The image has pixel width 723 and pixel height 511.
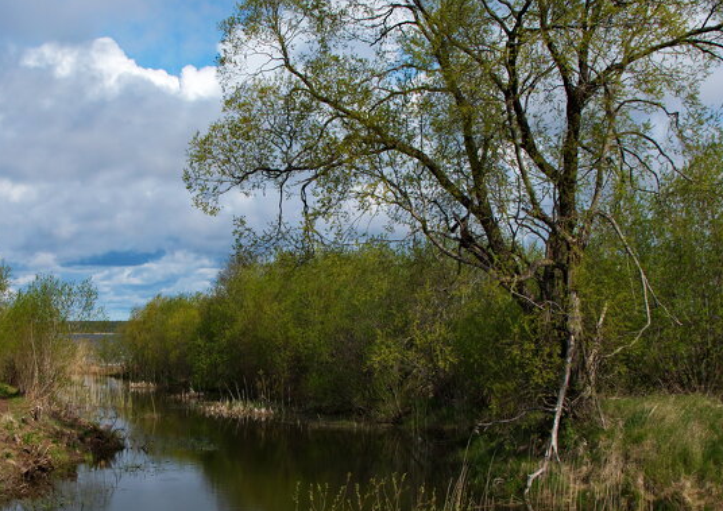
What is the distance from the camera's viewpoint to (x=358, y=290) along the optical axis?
34.0 m

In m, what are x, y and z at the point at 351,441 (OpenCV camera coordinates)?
(-0.36, 5.99, 30.95)

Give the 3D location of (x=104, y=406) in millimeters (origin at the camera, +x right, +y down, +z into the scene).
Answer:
(-11208, 6587, 41033)

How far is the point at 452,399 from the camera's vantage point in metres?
31.7

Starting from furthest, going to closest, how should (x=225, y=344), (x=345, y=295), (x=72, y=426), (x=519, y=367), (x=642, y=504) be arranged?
(x=225, y=344) > (x=345, y=295) > (x=72, y=426) > (x=519, y=367) > (x=642, y=504)

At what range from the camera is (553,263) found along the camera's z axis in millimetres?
18929

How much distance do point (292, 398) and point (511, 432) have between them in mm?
21848

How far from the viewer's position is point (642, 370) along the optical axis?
2243 centimetres

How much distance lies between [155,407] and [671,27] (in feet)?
105

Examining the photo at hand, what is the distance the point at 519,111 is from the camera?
18.7 metres

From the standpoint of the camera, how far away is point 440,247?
18.6m

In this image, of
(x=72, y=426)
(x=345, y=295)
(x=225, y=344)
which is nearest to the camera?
(x=72, y=426)

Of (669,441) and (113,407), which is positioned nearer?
(669,441)

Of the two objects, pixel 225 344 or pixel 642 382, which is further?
pixel 225 344

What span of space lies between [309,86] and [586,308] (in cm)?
708

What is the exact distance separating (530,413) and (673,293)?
13.7 ft

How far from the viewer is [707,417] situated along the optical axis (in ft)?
59.6

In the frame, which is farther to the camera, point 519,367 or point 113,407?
point 113,407

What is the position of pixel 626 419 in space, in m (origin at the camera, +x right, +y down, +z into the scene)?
(5.10, 3.20, 19.14)

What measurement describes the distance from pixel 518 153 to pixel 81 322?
21433 mm

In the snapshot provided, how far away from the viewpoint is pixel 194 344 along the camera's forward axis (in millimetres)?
50238

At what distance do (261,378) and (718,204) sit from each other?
26638 millimetres

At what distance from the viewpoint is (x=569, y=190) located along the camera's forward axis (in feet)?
62.3
